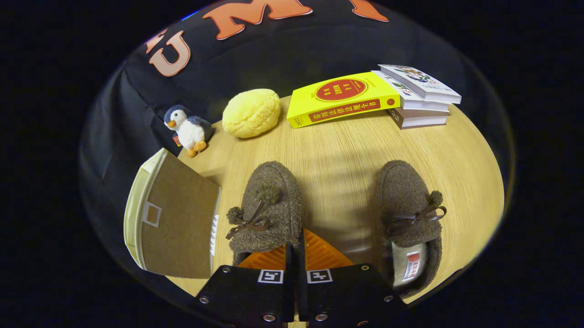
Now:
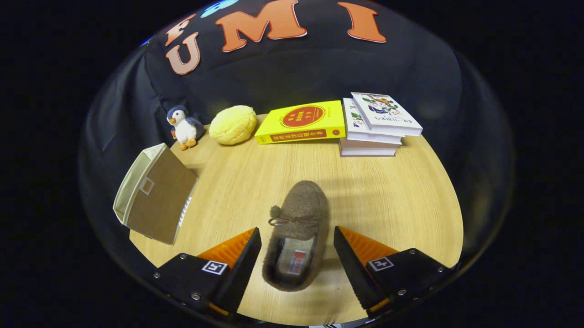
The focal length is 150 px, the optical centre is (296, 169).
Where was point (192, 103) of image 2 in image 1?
[190, 105]
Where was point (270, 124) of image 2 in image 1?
[303, 103]
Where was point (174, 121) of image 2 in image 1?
[174, 124]
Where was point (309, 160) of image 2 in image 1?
[369, 137]
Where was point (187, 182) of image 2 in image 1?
[208, 196]
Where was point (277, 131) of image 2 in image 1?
[318, 108]
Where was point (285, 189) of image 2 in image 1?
[357, 178]
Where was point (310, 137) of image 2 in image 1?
[362, 110]
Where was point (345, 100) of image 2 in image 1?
[375, 72]
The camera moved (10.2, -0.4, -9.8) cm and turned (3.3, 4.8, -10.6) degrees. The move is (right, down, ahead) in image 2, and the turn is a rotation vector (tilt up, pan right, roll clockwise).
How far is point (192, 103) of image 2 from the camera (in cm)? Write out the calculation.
In image 1: (190, 105)
Lens distortion: too large to triangulate
Estimated depth ~ 67.4 cm
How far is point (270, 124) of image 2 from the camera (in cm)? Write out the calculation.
In image 1: (303, 103)
Lens distortion: too large to triangulate
Estimated depth ~ 45.9 cm
